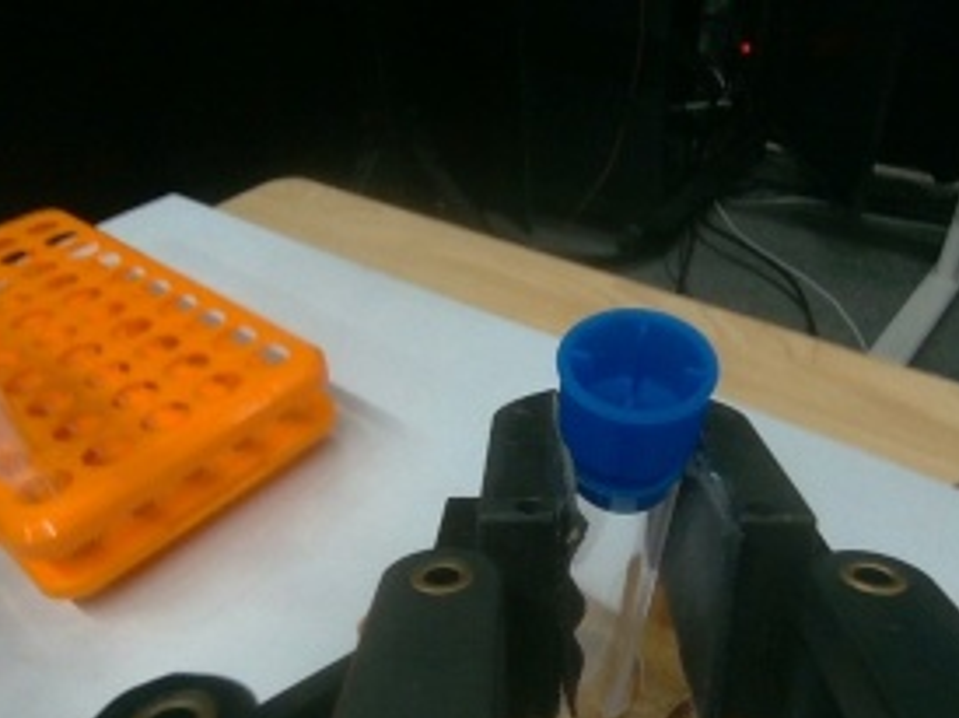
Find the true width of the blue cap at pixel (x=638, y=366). 1.4 centimeters.
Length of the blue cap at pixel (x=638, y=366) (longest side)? 2.2 centimeters.
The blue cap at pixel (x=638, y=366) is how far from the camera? 8.2 centimeters.
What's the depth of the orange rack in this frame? 28.9 centimeters.
